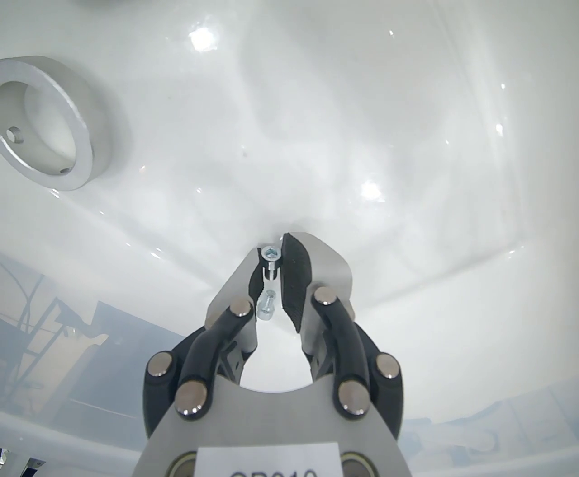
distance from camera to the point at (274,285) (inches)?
6.0 in.

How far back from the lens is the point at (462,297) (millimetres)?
142 mm.

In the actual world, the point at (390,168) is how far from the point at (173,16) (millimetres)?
98 mm.

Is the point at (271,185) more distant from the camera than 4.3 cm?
Yes.

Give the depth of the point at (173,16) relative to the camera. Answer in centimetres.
6.2 cm.

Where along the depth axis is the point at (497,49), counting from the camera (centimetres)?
6.4 cm.

